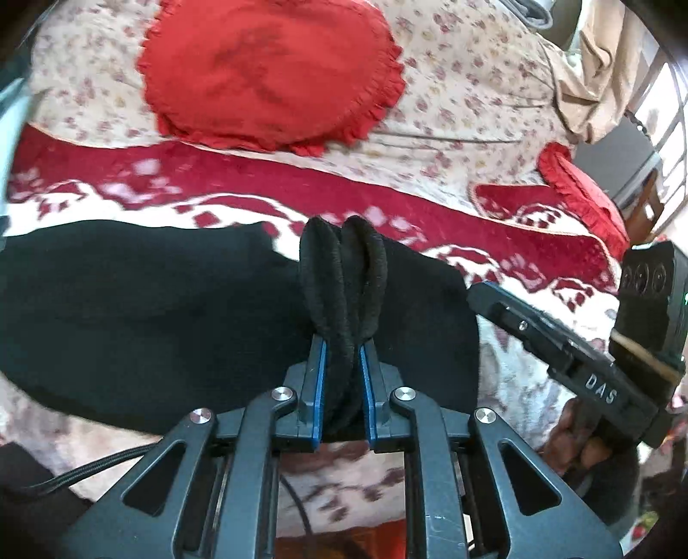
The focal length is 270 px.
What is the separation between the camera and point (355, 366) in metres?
0.115

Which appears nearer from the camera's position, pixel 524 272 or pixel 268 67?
pixel 268 67

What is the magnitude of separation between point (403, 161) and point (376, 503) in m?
0.540

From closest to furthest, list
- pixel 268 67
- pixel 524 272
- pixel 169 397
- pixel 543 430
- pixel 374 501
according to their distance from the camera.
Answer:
pixel 169 397 < pixel 374 501 < pixel 543 430 < pixel 268 67 < pixel 524 272

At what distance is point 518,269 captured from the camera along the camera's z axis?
33.9 centimetres

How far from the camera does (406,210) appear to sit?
0.311 metres

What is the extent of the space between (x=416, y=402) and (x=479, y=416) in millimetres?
21

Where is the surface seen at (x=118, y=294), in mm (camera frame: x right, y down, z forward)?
(-142, 8, 126)

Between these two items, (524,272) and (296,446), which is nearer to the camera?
(296,446)

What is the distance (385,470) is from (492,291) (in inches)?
5.94

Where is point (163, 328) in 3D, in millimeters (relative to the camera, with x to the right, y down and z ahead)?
(-108, 28, 133)

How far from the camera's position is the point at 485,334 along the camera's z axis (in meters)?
0.251

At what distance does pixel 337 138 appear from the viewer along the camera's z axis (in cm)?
40.8

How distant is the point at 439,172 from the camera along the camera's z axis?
1.662 ft

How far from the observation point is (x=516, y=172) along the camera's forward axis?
21.19 inches

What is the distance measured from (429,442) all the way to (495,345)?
9.40 inches

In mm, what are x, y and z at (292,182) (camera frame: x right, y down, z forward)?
(-54, -111, 278)

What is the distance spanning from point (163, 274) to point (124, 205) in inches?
4.67

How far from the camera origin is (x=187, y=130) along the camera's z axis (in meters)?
0.307

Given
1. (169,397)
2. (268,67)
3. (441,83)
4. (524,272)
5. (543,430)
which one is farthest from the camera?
(441,83)

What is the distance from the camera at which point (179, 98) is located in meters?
0.256

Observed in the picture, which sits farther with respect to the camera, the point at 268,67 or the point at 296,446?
the point at 268,67

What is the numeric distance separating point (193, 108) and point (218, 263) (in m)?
0.291
